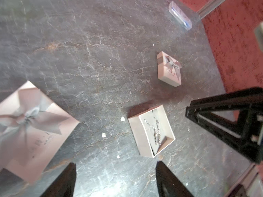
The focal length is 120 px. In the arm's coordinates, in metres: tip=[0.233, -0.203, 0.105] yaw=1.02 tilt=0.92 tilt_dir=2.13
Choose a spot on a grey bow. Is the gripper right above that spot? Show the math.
Grey bow: at (16, 130)
Going straight down, the gripper lands at: (84, 156)
Offset right in the picture ≈ -0.079 m
Offset up in the picture ≈ 0.030 m
Picture right, in the arm's axes = (cos(yaw), sin(yaw)) = (cos(1.02), sin(1.02)) = (0.523, 0.852)
Picture up, in the arm's axes = (-sin(yaw), cos(yaw)) = (-0.852, 0.523)
Move = offset right × picture right + offset up × picture up = -0.079 × (0.523, 0.852) + 0.030 × (-0.852, 0.523) = (-0.067, -0.052) m
New position = tip + move = (0.233, -0.203) + (-0.067, -0.052) = (0.166, -0.255) m
Distance to move = √((-0.067)² + (-0.052)²) = 0.085 m
Lined up (within 0.02 m)? 0.085 ≥ 0.02, so no
